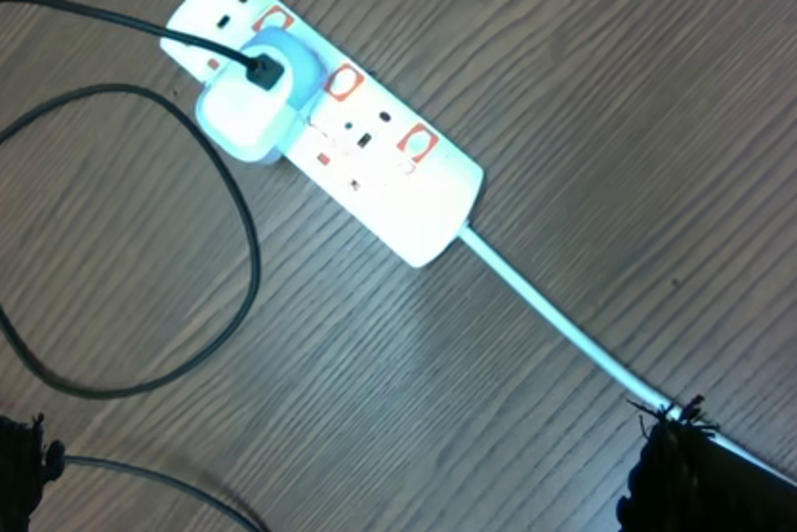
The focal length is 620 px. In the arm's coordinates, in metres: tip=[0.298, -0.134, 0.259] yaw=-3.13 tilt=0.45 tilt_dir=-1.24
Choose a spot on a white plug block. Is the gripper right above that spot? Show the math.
White plug block: at (359, 142)
Where the gripper would land: (416, 284)
Offset right in the image ≈ -0.030 m
Offset up in the image ≈ 0.079 m
Image right, in the arm's axes = (cos(yaw), sin(yaw)) = (cos(-3.13), sin(-3.13)) = (-1.000, -0.012)
Image up, in the arm's axes = (-sin(yaw), cos(yaw)) = (0.012, -1.000)
Move = offset right * image right + offset up * image up = -0.030 * (-1.000, -0.012) + 0.079 * (0.012, -1.000) = (0.031, -0.079) m
New position = tip + move = (0.298, -0.134) + (0.031, -0.079) = (0.329, -0.213) m
Length of the move = sqrt(0.031^2 + (-0.079)^2) = 0.085 m
Lined up (within 0.02 m)? 0.085 >= 0.02, so no
